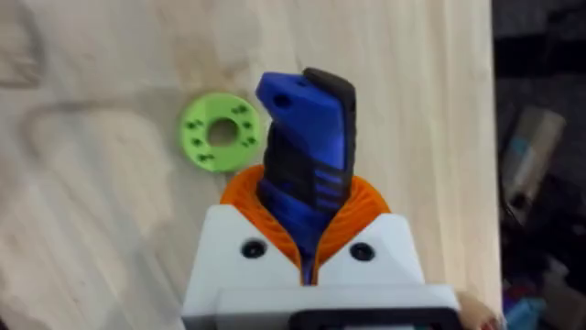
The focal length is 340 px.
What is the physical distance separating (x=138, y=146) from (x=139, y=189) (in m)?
0.053

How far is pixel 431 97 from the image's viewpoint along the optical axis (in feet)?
1.809

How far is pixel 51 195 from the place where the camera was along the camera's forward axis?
36.4 centimetres

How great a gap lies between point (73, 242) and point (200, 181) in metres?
0.156

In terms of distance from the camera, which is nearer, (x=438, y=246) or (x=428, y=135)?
(x=428, y=135)

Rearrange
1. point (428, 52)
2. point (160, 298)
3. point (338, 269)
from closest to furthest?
point (338, 269)
point (160, 298)
point (428, 52)

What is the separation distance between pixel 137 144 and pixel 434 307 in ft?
1.201

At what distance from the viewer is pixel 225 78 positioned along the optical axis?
16.02 inches

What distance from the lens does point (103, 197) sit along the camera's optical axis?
1.265 feet

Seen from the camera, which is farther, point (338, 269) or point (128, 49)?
point (128, 49)

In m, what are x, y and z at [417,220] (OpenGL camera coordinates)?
(0.223, -0.111, -0.617)

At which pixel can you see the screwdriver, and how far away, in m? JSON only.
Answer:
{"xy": [307, 150], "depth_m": 0.162}

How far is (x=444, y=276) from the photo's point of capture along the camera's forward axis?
2.300ft

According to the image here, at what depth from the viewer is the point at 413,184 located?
1.930ft

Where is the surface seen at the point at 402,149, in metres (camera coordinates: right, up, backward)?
(0.175, 0.017, -0.556)

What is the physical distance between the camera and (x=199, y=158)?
39.5 centimetres

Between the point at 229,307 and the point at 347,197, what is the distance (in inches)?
3.16

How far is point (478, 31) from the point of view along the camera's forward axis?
557 mm
